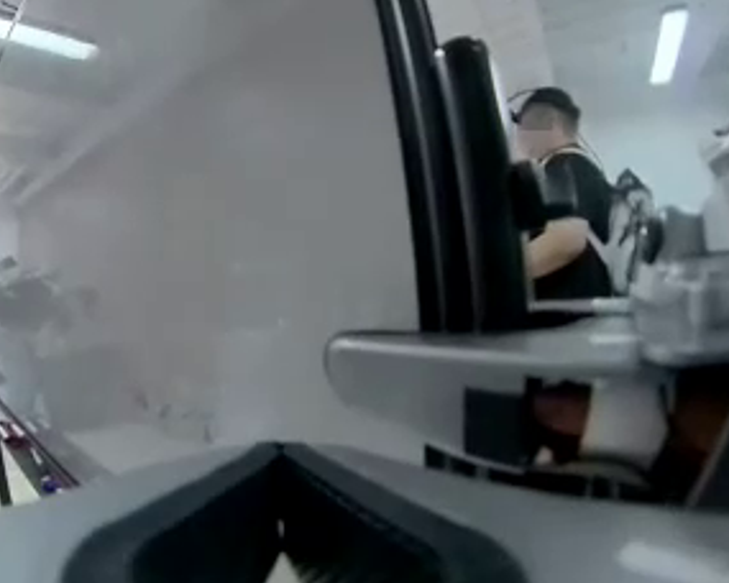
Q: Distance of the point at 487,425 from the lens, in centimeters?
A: 9.6 centimeters
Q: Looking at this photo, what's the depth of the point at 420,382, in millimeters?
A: 107 millimeters
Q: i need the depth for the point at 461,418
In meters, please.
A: 0.100 meters
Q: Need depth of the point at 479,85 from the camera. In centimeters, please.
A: 12.3 centimeters
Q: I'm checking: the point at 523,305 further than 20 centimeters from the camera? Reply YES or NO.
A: NO
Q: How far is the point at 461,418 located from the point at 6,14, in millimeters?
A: 2061 millimeters
